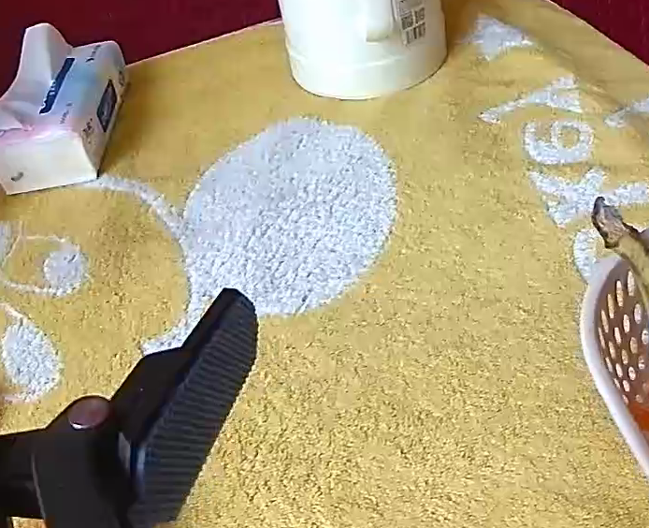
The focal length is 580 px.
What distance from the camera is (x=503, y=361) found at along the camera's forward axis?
24.9cm

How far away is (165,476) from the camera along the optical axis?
0.274ft

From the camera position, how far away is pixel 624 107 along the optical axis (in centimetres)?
34.0

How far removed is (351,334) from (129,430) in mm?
201

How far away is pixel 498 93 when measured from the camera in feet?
1.230

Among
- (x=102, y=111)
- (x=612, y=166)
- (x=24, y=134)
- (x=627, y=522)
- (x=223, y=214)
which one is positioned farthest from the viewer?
(x=102, y=111)

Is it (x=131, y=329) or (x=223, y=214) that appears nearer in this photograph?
(x=131, y=329)

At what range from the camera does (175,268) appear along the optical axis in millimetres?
325

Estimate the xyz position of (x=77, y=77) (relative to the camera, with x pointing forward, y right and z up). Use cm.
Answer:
(41.0, -20.2, 13.3)

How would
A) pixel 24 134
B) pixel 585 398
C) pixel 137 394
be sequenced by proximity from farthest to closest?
pixel 24 134, pixel 585 398, pixel 137 394

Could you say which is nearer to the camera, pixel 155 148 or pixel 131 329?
pixel 131 329

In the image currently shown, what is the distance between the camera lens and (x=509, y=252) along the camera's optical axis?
287 mm

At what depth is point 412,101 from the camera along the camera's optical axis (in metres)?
0.383

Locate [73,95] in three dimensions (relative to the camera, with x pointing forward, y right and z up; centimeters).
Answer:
(39.7, -19.6, 11.5)

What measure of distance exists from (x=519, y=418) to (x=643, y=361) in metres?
0.062

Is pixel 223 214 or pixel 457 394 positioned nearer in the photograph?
pixel 457 394

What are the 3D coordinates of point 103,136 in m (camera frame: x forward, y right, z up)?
(0.416, -0.174, 0.089)

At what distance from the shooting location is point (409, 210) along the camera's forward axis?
31.9cm

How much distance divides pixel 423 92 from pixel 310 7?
10.0cm

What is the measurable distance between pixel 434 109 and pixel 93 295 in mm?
251

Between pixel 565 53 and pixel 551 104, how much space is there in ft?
0.240

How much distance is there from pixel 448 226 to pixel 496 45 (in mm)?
195

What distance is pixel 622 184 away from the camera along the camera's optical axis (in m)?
0.290
